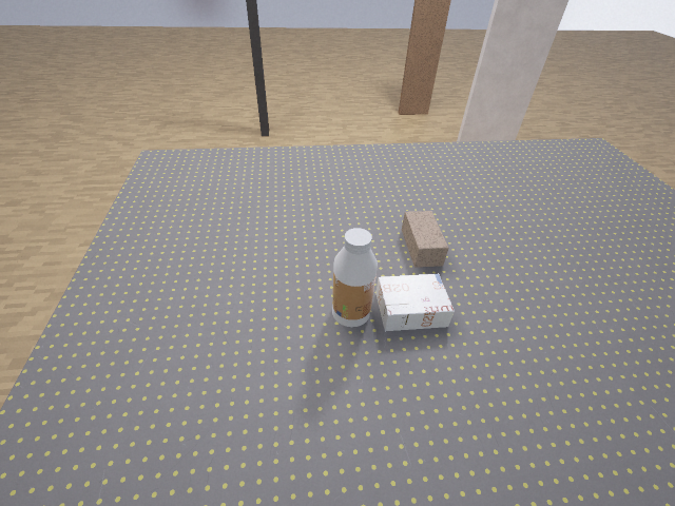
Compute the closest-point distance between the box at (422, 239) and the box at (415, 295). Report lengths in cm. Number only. 4.6
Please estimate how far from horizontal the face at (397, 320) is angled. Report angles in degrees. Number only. 90
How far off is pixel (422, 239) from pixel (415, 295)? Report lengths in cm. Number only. 10.9
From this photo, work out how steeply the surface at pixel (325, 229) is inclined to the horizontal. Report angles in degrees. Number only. 0
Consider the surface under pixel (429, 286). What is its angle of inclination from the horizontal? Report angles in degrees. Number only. 0
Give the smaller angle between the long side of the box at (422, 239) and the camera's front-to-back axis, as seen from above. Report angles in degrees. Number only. 7
